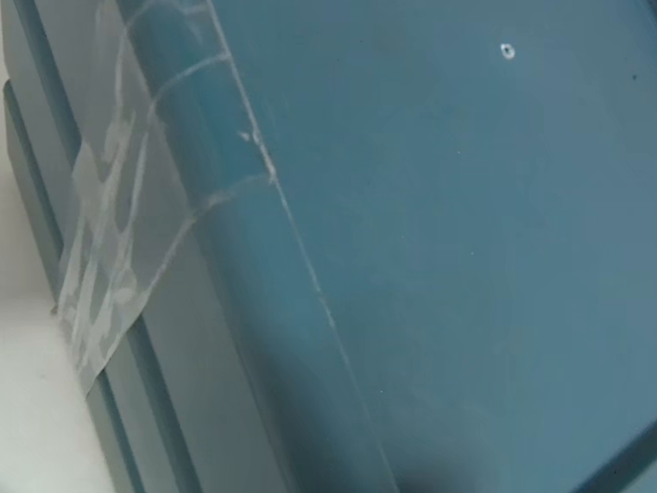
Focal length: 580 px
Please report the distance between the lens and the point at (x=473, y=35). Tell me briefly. It's about 15.3 centimeters away.
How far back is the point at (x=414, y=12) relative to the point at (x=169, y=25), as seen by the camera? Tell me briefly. It's 3.8 centimeters farther away.
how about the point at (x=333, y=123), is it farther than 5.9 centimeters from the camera yes
